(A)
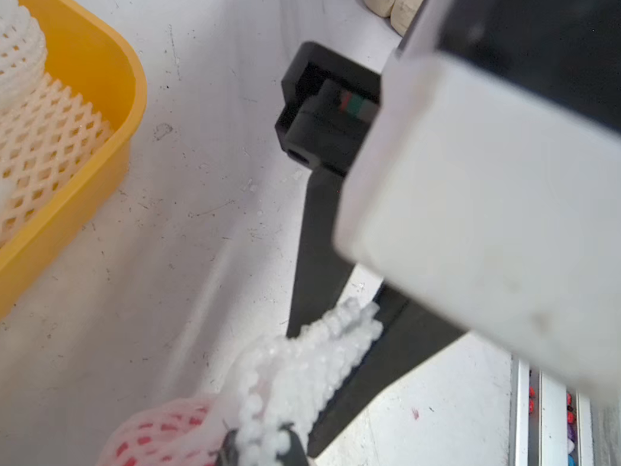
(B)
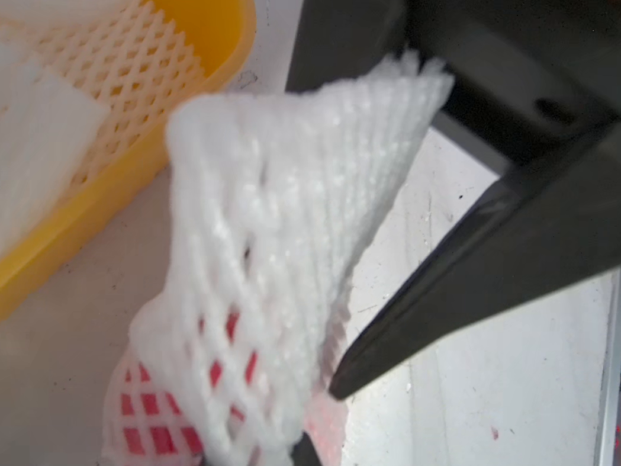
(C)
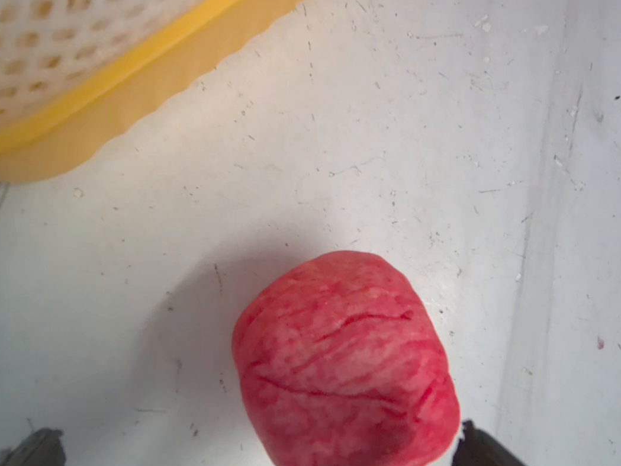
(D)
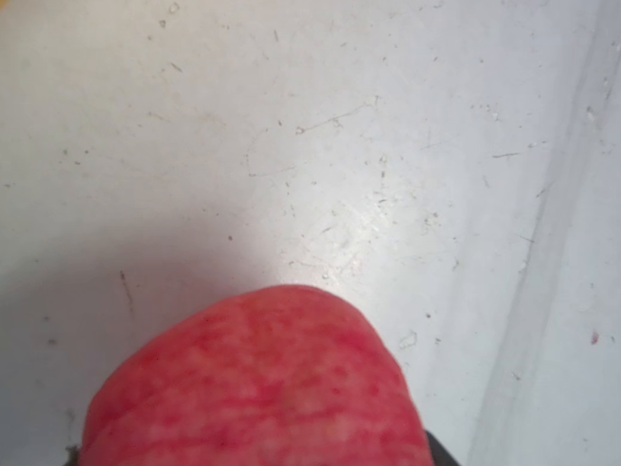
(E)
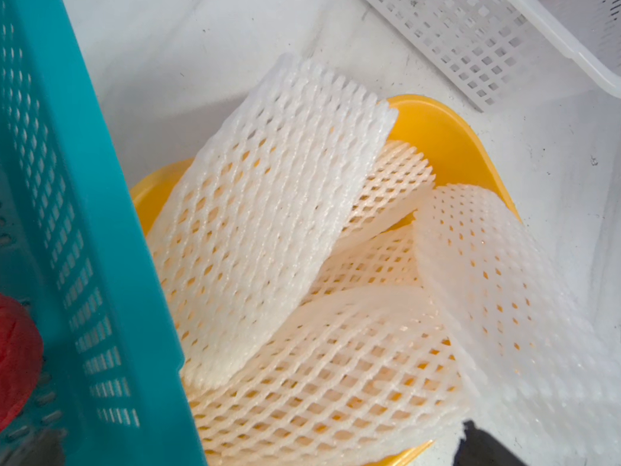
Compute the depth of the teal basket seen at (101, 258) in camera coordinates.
0.123 m
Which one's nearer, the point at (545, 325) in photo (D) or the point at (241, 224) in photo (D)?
The point at (241, 224) in photo (D)
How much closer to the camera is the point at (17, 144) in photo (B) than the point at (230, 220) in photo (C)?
0.077 m
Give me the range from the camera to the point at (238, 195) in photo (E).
0.163 m
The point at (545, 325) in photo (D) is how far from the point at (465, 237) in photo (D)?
0.057 m
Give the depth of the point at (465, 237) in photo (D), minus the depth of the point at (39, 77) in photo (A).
-0.028 m
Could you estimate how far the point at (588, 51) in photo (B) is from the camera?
0.071 m
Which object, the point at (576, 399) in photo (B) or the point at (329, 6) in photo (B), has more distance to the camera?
The point at (576, 399) in photo (B)
